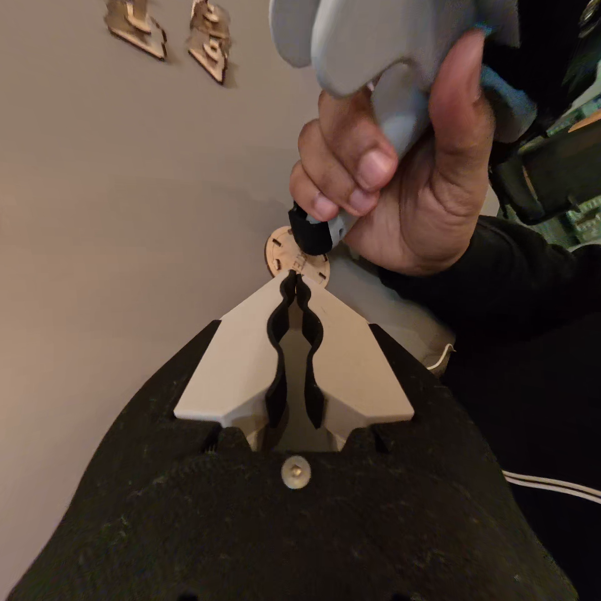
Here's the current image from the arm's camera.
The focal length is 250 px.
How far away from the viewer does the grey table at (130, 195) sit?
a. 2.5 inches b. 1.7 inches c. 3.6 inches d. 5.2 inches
d. 5.2 inches
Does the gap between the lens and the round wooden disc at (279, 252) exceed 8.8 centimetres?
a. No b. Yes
b. Yes
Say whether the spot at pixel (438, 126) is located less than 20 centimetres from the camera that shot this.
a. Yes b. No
a. Yes
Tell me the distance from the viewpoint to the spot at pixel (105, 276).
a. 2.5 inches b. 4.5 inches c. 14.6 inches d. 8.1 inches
b. 4.5 inches
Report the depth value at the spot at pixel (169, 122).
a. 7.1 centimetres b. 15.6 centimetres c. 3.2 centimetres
b. 15.6 centimetres
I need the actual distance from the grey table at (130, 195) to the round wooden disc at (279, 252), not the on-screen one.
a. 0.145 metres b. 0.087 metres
b. 0.087 metres
